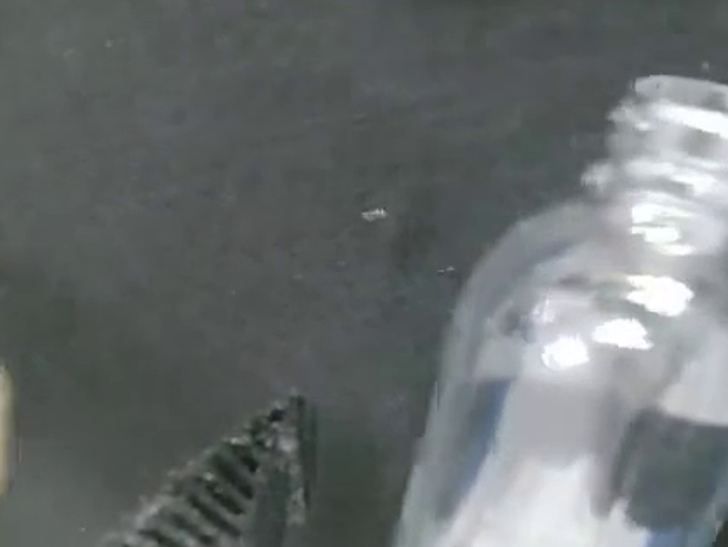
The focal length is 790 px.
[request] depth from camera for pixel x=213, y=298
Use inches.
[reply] Roughly 5.8 in
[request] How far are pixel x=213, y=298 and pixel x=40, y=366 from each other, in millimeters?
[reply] Roughly 46 mm
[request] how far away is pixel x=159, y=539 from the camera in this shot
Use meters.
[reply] Roughly 0.116 m
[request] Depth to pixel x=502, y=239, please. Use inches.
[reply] Roughly 5.0 in
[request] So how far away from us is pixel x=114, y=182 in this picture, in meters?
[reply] Roughly 0.143 m
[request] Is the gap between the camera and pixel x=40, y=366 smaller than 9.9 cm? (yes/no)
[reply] No
